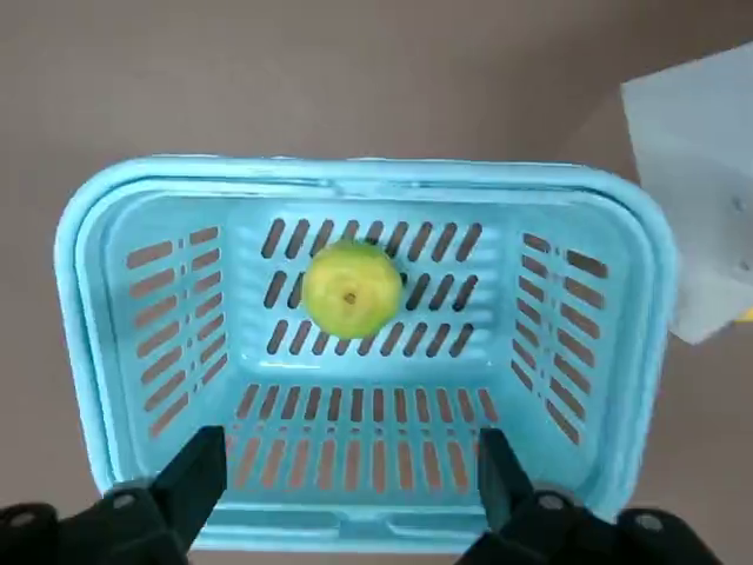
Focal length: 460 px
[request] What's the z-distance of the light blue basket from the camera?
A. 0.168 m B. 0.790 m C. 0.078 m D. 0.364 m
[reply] D.
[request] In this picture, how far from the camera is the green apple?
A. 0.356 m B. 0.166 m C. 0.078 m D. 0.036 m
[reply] A.
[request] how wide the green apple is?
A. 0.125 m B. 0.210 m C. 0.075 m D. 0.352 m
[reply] C.
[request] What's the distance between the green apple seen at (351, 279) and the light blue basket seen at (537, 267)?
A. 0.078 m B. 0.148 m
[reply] B.
